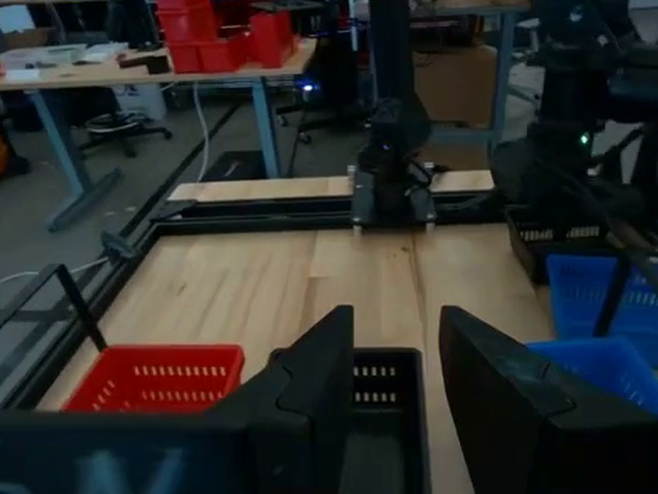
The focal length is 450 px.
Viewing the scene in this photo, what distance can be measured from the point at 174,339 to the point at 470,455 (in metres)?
0.49

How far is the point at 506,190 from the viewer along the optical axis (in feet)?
1.55

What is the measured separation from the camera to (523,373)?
0.07 meters

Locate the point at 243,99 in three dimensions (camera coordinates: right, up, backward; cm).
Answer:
(-83.6, 145.3, -454.7)

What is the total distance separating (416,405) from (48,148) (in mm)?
4530

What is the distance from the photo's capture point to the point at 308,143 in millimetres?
3374

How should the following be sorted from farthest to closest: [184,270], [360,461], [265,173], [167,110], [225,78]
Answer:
1. [167,110]
2. [265,173]
3. [225,78]
4. [184,270]
5. [360,461]

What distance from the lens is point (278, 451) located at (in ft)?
0.14

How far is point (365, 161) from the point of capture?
25.19 inches

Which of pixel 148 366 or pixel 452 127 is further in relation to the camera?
pixel 452 127

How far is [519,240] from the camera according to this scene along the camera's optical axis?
562 millimetres

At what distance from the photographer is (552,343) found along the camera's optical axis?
1.039 ft

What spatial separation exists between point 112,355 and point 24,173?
385.4cm

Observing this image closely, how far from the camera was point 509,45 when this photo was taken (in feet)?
6.27

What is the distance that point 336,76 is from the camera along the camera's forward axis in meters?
3.49

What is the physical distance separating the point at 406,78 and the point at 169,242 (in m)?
0.42

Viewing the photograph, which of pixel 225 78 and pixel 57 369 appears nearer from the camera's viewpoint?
pixel 57 369

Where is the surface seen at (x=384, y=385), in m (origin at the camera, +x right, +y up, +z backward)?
(0.044, -0.110, -0.355)

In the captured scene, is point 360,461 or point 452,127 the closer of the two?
point 360,461

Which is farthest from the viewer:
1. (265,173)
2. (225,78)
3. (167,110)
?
(167,110)

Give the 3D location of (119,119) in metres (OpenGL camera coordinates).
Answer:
(-1.685, 1.030, -3.776)

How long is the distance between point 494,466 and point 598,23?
1.436 feet

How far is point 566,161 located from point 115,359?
460 mm
